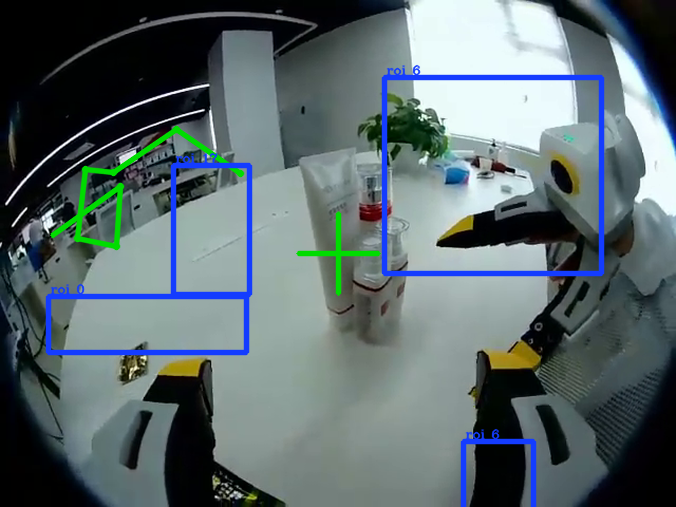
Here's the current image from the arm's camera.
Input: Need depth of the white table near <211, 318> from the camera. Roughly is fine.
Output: 268 mm
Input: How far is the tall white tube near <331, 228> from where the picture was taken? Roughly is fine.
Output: 177 mm
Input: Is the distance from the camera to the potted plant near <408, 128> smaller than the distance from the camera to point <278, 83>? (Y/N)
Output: Y
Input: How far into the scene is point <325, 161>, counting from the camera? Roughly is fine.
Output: 156 mm
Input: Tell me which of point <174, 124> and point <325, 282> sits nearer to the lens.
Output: Point <325, 282>
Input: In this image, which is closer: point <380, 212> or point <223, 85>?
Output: Point <380, 212>
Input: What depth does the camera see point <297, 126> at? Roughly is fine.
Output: 3143 mm
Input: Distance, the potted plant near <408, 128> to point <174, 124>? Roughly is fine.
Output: 5376 mm
